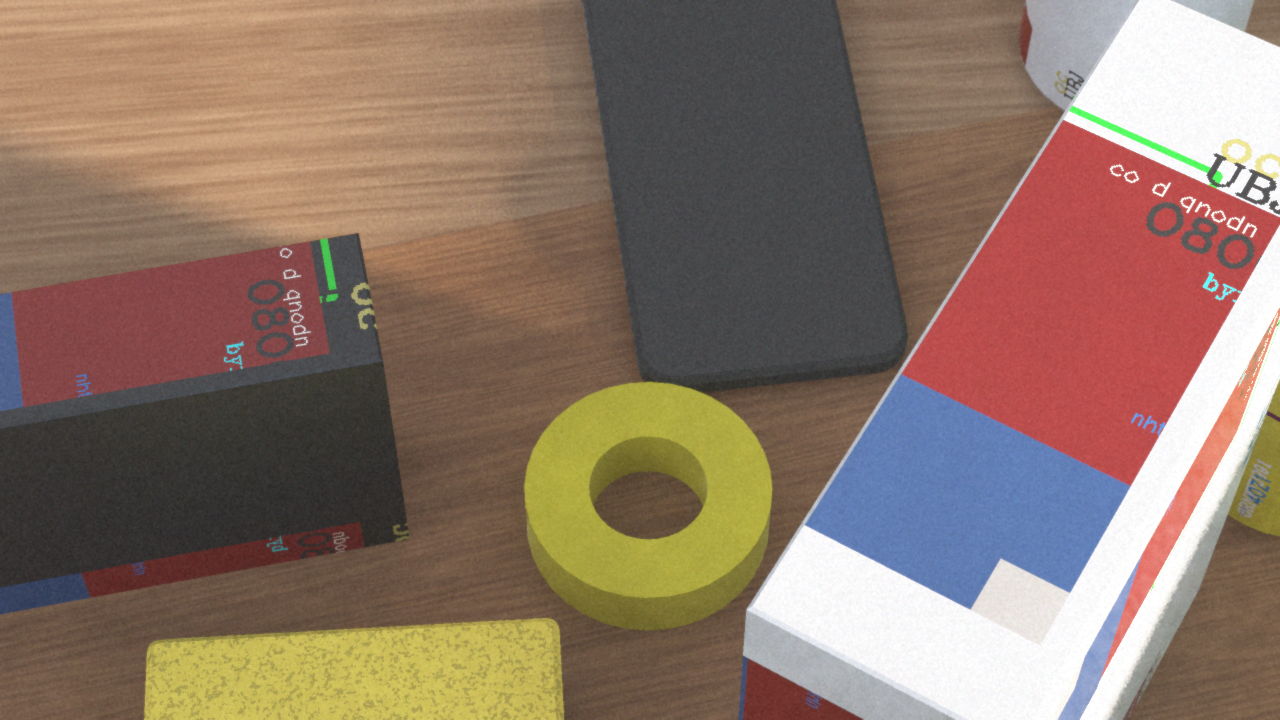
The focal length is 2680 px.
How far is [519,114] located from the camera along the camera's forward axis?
814 millimetres

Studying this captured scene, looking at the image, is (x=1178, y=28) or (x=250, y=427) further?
(x=250, y=427)

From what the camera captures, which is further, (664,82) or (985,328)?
(664,82)

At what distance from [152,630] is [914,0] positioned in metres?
0.309

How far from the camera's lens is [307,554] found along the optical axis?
0.729 metres

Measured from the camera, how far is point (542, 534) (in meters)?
0.714

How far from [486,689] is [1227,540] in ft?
0.698

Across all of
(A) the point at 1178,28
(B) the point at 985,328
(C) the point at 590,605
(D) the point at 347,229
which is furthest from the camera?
(D) the point at 347,229

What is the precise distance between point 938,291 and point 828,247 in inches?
1.36

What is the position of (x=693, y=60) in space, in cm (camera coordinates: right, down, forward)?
(1.6, -9.1, 81.4)

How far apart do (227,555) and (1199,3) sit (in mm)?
312

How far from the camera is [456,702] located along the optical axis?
0.667m

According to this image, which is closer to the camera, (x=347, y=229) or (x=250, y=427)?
(x=250, y=427)

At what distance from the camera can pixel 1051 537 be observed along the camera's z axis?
0.487m

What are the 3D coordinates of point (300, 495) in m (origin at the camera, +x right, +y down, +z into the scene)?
(-0.089, 0.036, 0.702)

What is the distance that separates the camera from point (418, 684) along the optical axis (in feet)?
2.197

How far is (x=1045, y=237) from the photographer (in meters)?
0.523

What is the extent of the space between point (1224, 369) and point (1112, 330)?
0.022 meters

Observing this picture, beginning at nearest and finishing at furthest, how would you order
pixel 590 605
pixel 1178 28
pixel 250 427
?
pixel 1178 28, pixel 250 427, pixel 590 605

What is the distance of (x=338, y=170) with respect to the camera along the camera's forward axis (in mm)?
803

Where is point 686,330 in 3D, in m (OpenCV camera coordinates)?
(0.013, -0.008, 0.762)

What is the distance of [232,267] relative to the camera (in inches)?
26.41

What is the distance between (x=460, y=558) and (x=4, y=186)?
189 mm
